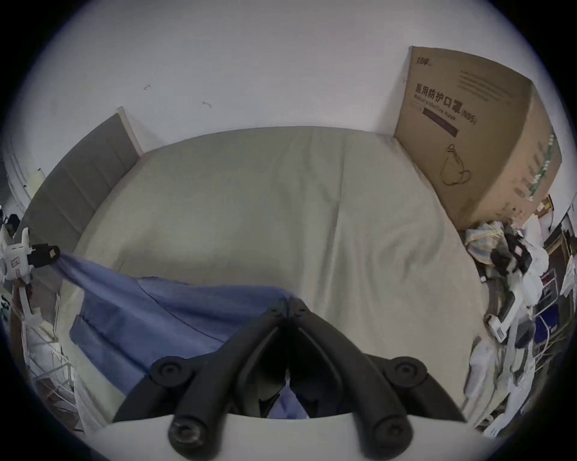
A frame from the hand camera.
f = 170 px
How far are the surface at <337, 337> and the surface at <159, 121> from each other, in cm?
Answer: roughly 114.3 cm
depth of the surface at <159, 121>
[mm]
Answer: roughly 635 mm
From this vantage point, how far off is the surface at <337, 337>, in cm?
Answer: roughly 6.4 cm
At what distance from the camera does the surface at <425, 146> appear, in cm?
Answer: roughly 44.9 cm
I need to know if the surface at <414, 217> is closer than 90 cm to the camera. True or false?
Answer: true
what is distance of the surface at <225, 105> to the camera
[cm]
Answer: roughly 62.1 cm
